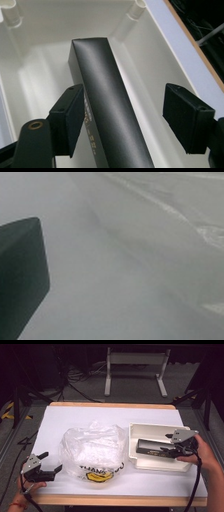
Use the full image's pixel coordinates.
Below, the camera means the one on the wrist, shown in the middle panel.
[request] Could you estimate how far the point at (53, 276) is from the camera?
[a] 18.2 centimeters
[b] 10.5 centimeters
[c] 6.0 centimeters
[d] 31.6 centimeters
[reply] a
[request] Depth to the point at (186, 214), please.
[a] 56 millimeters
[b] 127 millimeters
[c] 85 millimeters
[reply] b
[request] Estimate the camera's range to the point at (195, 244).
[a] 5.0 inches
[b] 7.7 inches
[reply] a
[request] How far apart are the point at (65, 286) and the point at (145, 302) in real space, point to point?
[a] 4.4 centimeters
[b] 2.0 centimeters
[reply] a
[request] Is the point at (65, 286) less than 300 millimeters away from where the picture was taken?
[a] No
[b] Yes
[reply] b
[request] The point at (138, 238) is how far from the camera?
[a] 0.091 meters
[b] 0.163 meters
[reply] b
